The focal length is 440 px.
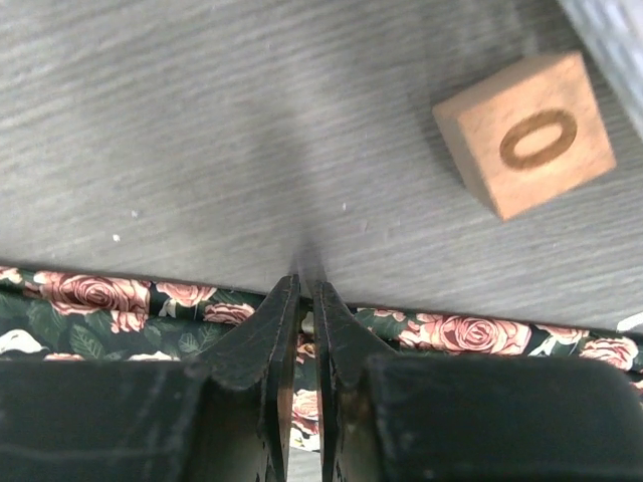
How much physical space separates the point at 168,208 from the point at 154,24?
5.5cm

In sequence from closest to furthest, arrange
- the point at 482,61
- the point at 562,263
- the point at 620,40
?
the point at 620,40, the point at 482,61, the point at 562,263

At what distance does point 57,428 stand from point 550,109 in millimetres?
108

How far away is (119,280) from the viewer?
0.487 feet

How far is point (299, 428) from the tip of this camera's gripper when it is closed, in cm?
5.8

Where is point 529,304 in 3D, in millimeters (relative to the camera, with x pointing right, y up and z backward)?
(72, -22, -151)

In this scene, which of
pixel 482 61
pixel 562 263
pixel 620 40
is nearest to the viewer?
pixel 620 40

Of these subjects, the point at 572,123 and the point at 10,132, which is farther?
the point at 10,132

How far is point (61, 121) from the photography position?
134mm

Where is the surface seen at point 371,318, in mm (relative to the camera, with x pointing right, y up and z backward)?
(17, -27, -152)

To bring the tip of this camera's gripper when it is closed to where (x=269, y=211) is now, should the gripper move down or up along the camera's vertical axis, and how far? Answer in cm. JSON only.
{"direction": "up", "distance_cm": 2.7}

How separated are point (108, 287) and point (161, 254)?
21 millimetres

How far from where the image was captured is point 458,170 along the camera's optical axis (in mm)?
132

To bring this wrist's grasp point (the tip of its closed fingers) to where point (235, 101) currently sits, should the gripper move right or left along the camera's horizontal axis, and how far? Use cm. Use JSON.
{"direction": "left", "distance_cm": 2.0}

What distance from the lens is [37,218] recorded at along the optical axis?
5.76 inches

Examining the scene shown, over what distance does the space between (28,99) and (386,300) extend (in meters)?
0.132

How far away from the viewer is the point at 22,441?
30 millimetres

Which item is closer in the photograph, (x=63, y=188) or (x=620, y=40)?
(x=620, y=40)

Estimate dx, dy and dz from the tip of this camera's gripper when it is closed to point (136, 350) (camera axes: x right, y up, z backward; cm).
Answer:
(-5.9, -2.1, -0.1)

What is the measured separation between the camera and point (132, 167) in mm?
139

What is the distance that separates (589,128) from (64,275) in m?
0.162

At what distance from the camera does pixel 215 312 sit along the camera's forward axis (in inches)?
5.86

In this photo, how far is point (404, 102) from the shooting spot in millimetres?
129

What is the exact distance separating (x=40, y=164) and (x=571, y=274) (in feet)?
0.590

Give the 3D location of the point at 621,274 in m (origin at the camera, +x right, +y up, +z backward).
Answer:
(0.100, -0.011, -0.146)

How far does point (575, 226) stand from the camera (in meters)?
0.141
